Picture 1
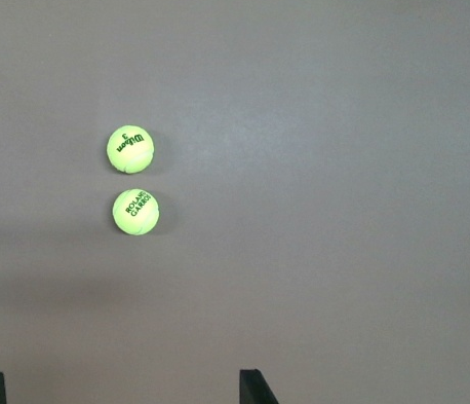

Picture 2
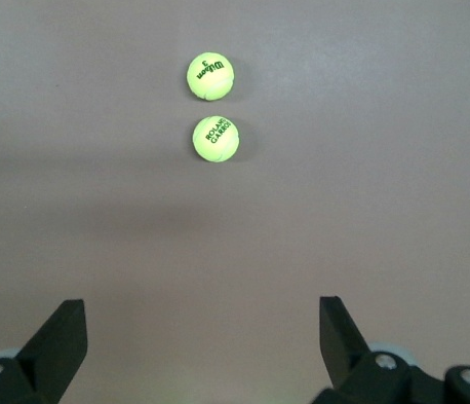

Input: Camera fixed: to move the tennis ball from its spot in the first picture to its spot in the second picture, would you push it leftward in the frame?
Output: no
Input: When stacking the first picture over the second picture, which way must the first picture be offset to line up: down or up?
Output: up
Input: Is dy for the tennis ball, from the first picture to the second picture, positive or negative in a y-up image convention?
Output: positive
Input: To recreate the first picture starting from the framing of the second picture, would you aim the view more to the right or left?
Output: right
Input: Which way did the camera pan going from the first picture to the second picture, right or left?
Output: left
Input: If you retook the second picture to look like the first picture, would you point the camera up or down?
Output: up
